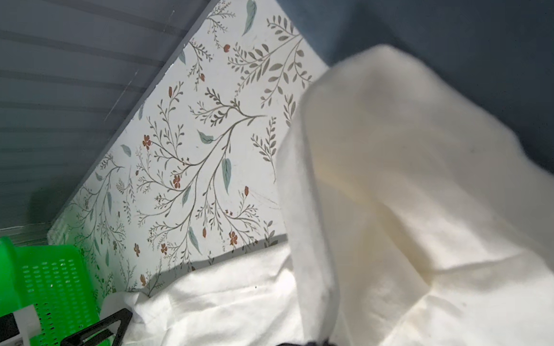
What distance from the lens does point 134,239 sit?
47.4 centimetres

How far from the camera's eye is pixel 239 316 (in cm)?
32.7

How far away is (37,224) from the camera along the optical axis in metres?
0.792

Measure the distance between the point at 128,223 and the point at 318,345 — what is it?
0.448m

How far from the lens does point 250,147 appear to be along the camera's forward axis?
0.296 metres

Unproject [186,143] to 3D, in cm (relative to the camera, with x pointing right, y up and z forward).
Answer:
(-9.4, 2.9, 36.5)

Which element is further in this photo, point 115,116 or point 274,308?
point 115,116

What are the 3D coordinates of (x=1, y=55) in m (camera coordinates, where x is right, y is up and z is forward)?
(-0.251, 0.102, 0.338)

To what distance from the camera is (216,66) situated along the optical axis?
319 mm

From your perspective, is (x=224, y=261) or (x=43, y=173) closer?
(x=224, y=261)

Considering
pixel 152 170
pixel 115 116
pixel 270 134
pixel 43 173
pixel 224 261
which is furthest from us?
pixel 43 173

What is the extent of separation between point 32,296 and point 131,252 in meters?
0.186

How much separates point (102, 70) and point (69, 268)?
1.161 feet

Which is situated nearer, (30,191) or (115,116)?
(115,116)

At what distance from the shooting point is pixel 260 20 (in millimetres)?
274

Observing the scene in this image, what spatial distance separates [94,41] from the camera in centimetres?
35.7

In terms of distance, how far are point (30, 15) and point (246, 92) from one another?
192mm

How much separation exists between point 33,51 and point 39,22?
0.040m

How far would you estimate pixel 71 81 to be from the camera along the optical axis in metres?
0.403

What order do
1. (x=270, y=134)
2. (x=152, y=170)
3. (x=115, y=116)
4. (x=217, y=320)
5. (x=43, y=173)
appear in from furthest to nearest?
(x=43, y=173) > (x=115, y=116) > (x=152, y=170) > (x=217, y=320) > (x=270, y=134)

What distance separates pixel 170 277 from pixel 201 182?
138 millimetres

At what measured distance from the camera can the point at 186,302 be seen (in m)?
0.390

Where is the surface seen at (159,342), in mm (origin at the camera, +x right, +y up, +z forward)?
(-152, -211, 449)
